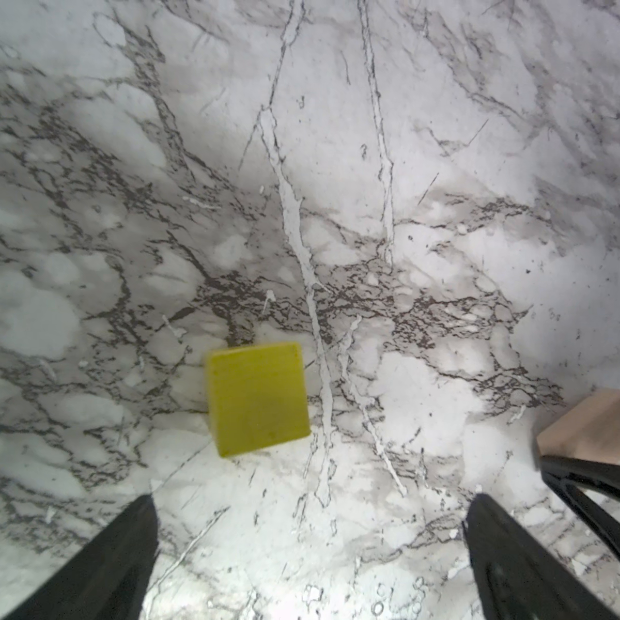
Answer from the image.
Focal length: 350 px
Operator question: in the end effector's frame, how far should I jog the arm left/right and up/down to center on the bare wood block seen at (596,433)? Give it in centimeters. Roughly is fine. right by 15 centimeters, down by 4 centimeters
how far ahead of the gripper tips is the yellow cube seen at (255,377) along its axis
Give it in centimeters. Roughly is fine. 3 centimeters
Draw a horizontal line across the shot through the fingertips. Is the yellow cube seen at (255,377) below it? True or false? false
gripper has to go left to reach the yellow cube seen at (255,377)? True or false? true
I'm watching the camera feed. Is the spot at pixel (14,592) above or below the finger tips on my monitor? below
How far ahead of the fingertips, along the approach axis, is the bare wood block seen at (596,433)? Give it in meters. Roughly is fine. 0.07 meters
